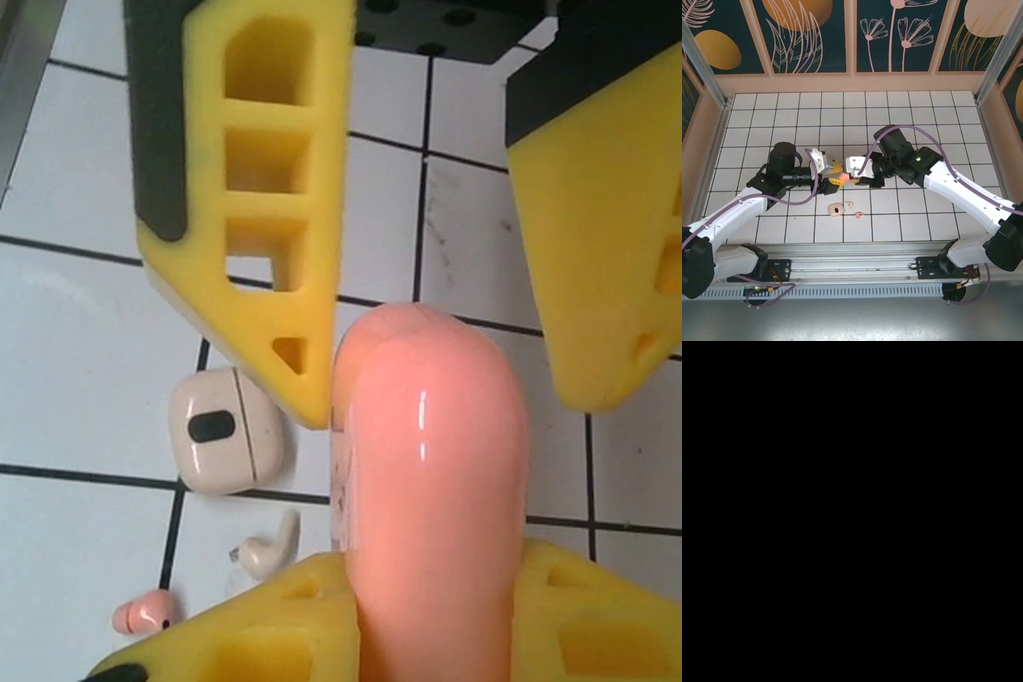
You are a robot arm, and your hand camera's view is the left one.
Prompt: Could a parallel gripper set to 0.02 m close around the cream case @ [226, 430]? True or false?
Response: False.

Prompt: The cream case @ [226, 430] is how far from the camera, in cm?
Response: It's about 27.6 cm away.

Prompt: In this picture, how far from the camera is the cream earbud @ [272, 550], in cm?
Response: 28.6 cm, roughly.

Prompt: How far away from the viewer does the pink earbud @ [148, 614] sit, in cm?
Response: Its depth is about 25.7 cm.

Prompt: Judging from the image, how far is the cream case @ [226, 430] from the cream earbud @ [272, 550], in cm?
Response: Roughly 5.6 cm.

